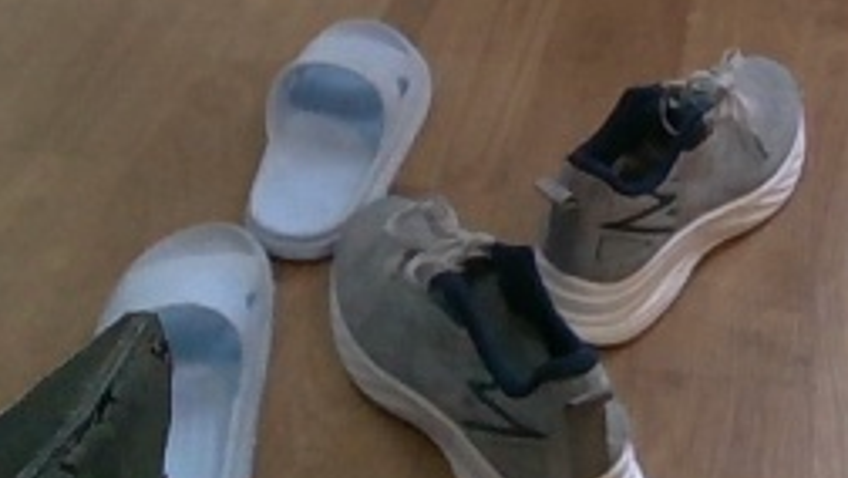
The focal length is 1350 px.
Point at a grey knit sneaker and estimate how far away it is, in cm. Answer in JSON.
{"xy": [449, 331], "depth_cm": 70.8}
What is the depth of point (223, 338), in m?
0.76
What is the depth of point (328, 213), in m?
0.85
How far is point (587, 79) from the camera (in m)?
1.04
